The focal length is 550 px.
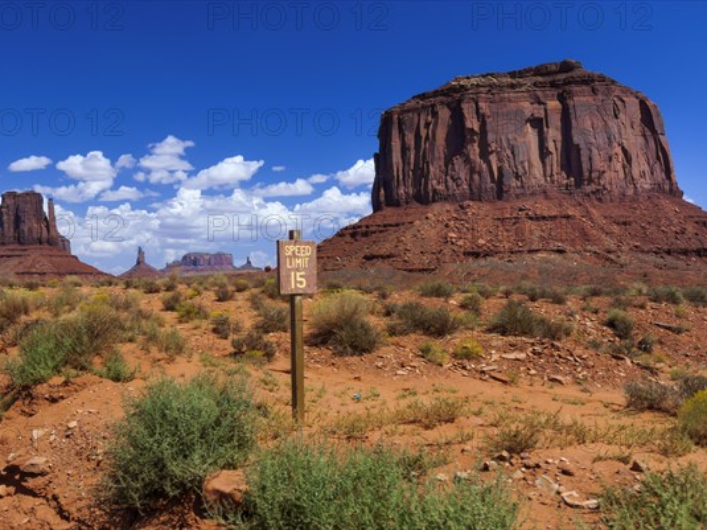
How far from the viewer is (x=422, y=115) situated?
73939 mm

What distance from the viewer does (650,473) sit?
159 inches

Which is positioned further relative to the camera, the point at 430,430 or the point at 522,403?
the point at 522,403

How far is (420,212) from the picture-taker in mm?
65712

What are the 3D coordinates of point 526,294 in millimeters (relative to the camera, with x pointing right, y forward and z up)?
(6419, 20533, -1079)

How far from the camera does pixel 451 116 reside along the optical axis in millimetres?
71795

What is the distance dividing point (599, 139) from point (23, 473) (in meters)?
71.3

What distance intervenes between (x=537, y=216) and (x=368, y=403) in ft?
177

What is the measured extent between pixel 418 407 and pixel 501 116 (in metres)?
67.0

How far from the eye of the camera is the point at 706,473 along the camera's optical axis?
13.8 ft

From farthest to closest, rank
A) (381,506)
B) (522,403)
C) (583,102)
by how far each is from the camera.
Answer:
(583,102)
(522,403)
(381,506)

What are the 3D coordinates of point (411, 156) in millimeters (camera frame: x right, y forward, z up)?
(7755, 73520, 14500)

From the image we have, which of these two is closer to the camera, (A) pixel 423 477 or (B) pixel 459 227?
(A) pixel 423 477

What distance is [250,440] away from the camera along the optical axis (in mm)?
5397

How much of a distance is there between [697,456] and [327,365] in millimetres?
7243

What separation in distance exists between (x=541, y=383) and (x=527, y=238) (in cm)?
4603

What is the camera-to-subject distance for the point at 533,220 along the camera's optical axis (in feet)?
190

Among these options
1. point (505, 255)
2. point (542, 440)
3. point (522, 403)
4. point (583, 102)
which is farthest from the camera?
point (583, 102)

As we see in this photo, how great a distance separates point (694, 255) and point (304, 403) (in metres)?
55.6

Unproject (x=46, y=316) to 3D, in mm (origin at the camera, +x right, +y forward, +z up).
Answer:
(-7529, 13222, -1265)

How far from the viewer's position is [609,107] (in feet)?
221

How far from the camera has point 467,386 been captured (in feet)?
34.3

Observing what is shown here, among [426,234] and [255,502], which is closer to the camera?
[255,502]
